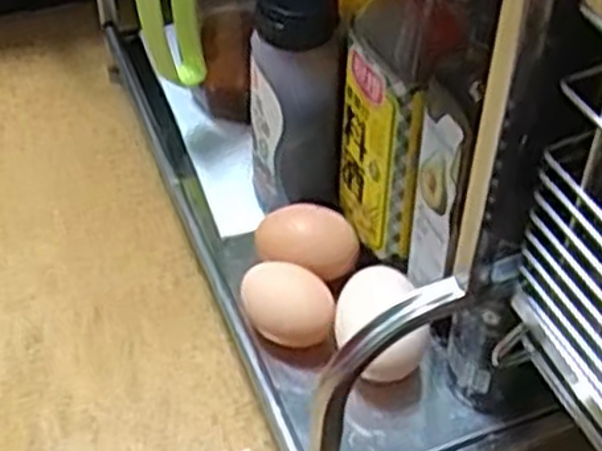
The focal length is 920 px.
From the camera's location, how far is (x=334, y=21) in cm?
46.3

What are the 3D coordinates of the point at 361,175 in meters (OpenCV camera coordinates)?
(0.032, -0.026, 0.477)

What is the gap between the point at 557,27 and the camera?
0.25 metres

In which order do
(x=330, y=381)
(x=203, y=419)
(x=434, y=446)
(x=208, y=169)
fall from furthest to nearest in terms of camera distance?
1. (x=208, y=169)
2. (x=203, y=419)
3. (x=434, y=446)
4. (x=330, y=381)

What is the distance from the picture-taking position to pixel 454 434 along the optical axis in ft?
1.47

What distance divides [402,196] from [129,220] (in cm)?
20.3

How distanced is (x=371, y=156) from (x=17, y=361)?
0.744 feet

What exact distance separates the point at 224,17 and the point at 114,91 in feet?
0.39

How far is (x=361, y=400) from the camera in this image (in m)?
0.45

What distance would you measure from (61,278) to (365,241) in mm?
188

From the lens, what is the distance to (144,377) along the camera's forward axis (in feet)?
1.67

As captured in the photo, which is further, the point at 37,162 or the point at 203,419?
the point at 37,162

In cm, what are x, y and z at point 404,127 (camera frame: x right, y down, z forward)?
(4.8, -4.5, 42.6)

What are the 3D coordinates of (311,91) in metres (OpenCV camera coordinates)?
(0.006, -0.068, 0.469)

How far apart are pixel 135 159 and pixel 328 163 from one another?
0.602 feet

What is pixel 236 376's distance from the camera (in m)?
0.51

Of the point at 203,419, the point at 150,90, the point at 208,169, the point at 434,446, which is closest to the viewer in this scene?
the point at 434,446

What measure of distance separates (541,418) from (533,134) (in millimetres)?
213

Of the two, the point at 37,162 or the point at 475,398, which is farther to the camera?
the point at 37,162

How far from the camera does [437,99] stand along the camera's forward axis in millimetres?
399

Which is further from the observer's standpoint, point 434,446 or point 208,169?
point 208,169

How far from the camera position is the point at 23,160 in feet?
2.05

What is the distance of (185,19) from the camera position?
522 millimetres
